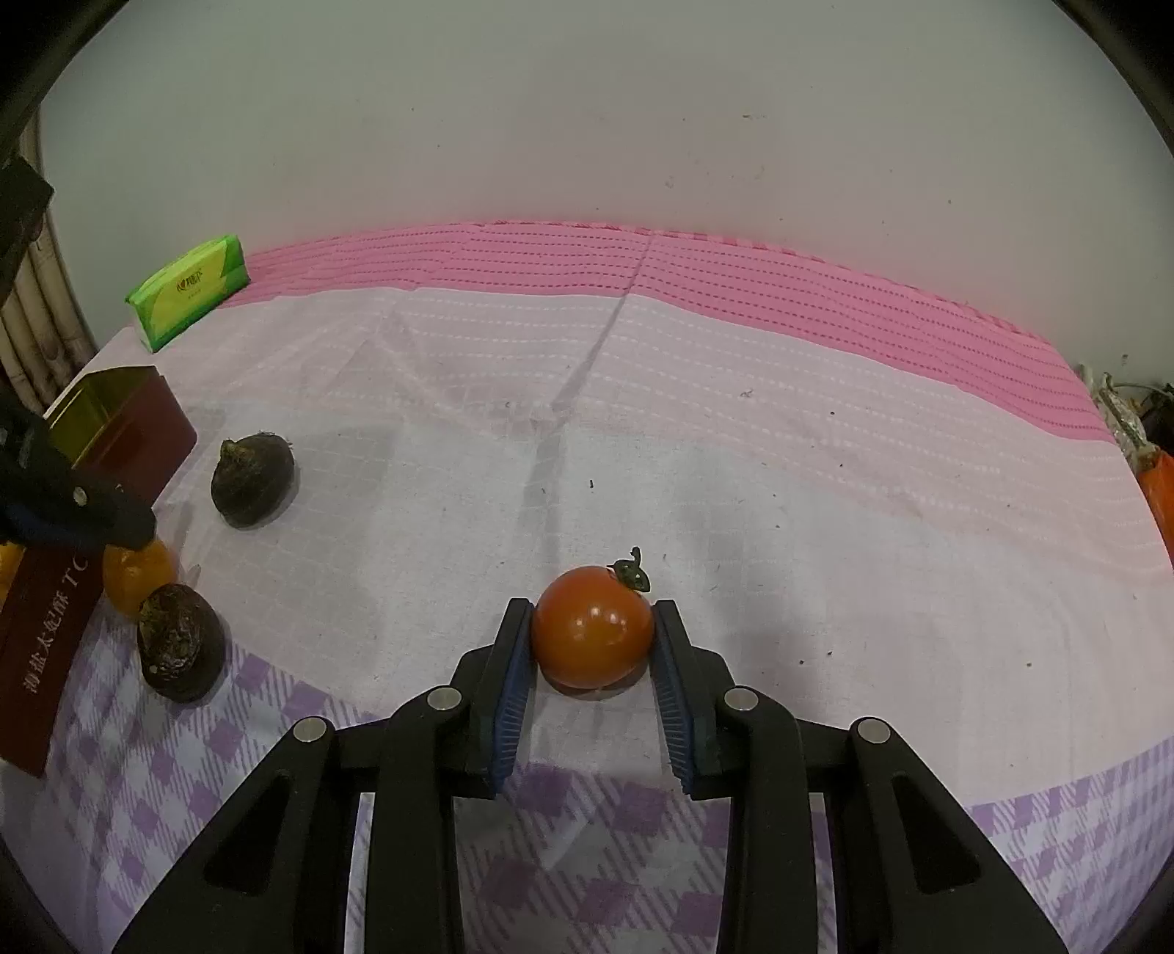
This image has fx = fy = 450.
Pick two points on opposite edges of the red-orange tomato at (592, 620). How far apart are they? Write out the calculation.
Real size: about 3.2 cm
Endpoints: (576, 568), (613, 689)
Apparent size = sqrt((613 - 576)^2 + (689 - 568)^2) = 127 px
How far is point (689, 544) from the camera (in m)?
0.145
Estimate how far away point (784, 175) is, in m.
0.283
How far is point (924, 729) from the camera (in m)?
0.100
